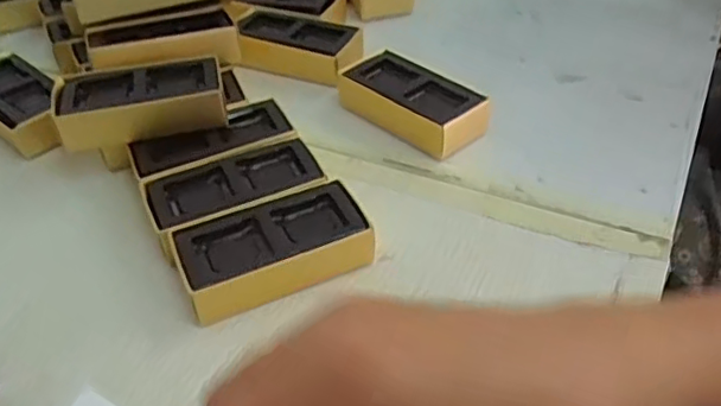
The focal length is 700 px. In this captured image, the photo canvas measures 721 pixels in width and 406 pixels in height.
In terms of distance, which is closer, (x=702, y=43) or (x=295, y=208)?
(x=295, y=208)

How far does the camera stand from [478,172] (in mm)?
506

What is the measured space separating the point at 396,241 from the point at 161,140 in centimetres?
18.4

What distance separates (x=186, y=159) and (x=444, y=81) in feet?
0.690

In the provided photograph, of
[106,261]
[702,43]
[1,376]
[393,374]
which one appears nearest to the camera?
[393,374]

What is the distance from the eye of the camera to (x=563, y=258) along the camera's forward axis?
0.444m

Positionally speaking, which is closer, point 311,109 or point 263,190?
point 263,190

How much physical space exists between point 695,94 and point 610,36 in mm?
96

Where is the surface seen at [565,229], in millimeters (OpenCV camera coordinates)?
(136, 18, 461)

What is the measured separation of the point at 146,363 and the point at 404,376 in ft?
0.919

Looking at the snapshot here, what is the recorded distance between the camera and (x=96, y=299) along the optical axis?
0.443 m

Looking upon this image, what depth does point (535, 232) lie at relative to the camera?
18.11 inches

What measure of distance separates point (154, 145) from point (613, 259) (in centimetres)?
31.9

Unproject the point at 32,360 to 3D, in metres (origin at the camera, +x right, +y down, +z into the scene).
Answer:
(-0.195, 0.093, 0.414)

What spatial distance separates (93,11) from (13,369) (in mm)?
297

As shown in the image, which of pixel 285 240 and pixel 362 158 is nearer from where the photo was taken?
pixel 285 240

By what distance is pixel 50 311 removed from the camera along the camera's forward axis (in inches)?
17.27

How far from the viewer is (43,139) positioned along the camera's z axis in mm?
539

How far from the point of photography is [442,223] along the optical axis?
0.469 m

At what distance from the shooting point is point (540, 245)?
1.485 ft

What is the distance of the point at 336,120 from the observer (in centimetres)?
56.5

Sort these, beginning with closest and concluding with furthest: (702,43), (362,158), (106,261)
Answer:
1. (106,261)
2. (362,158)
3. (702,43)

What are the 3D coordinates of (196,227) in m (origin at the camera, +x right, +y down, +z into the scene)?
(-0.101, 0.015, 0.427)
